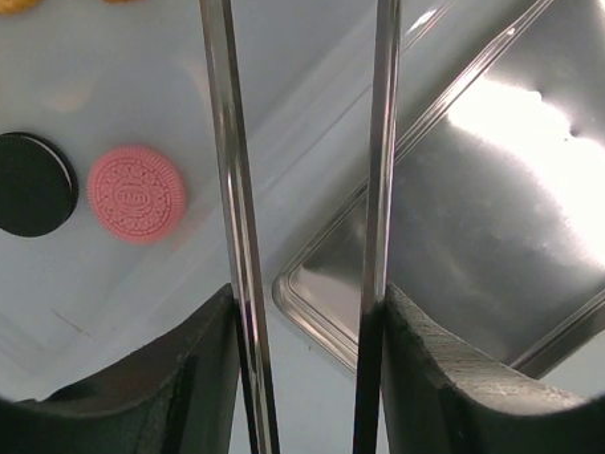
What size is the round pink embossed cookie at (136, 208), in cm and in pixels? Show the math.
Actual span ≈ 4.4 cm
Opposite edges: (136, 146), (136, 243)
Apparent span = 243 - 146 = 97 px
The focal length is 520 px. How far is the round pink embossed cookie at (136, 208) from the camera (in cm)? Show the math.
Distance = focal length · actual span / apparent span = 520 · 4.4 / 97 = 23.6 cm
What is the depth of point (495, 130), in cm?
20.5
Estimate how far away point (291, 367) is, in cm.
25.9
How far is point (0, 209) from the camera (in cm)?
22.9
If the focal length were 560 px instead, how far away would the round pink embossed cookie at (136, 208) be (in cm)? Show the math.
Distance = focal length · actual span / apparent span = 560 · 4.4 / 97 = 25.4 cm
